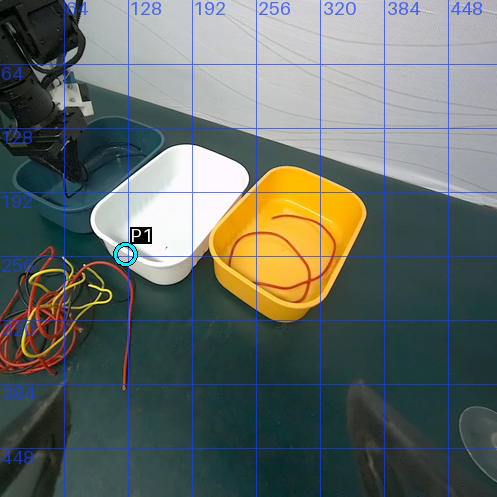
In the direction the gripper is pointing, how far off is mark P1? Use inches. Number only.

9.8

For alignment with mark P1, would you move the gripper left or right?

left

